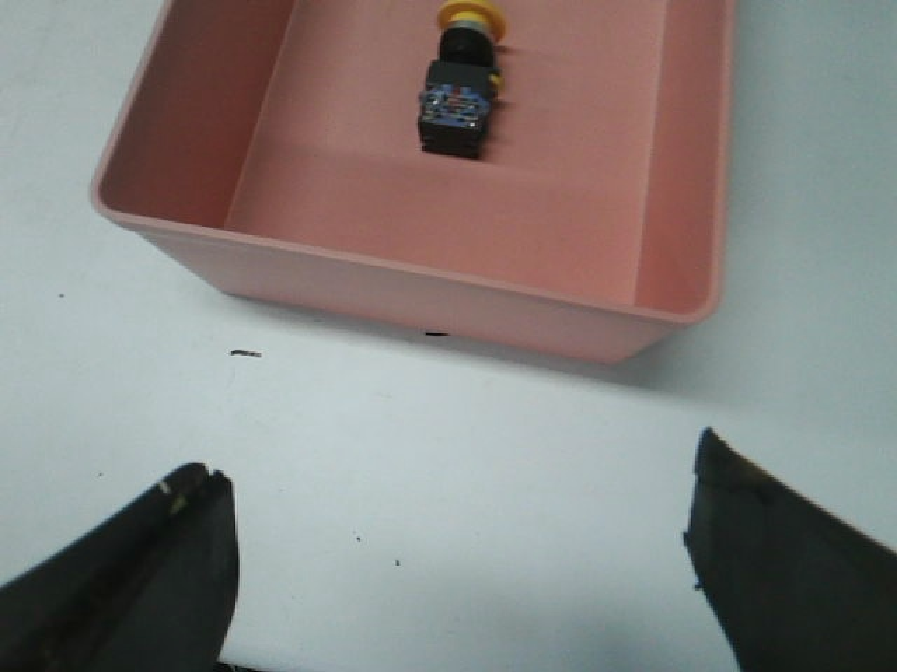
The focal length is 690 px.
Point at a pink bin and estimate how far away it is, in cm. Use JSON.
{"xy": [422, 287], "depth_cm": 27.2}
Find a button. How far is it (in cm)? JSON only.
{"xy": [461, 87], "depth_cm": 36.1}
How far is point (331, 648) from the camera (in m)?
0.309
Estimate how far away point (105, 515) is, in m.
0.328
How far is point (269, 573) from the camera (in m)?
0.319
